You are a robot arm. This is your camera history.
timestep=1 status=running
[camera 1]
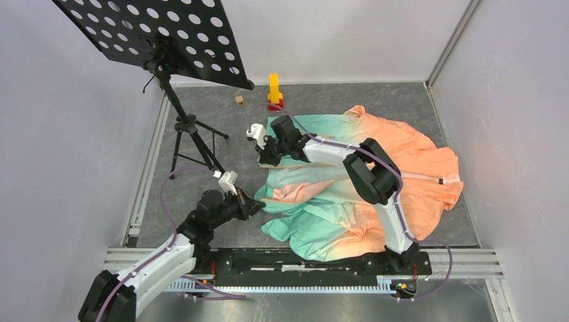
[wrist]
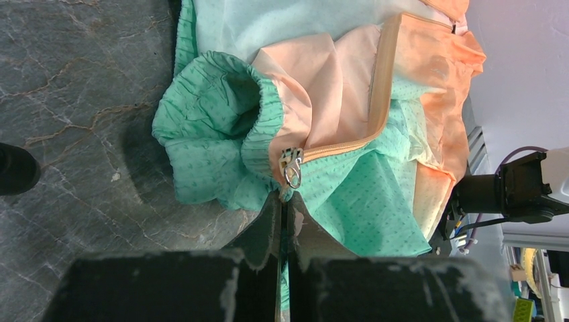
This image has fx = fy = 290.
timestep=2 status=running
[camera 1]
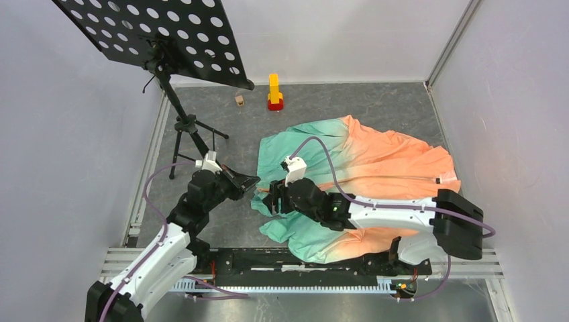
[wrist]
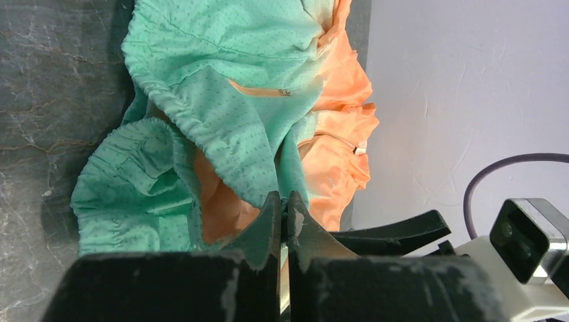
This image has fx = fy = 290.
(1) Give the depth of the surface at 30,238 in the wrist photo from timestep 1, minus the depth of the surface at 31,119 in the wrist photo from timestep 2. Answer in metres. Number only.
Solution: -0.046
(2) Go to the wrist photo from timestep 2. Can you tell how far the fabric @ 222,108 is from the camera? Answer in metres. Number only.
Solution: 0.198
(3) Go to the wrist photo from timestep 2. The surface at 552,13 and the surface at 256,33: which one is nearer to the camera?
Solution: surface at 256,33
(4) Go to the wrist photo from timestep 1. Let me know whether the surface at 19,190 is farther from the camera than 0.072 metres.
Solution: Yes.
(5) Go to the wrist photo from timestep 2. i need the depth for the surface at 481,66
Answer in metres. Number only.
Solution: 0.714
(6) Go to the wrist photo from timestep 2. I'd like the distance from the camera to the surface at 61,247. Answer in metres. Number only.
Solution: 0.185
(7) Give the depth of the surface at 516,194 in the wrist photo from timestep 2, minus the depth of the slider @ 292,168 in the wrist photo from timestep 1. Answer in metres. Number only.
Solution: 0.547
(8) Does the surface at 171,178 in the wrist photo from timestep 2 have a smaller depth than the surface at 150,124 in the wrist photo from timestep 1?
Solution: No.
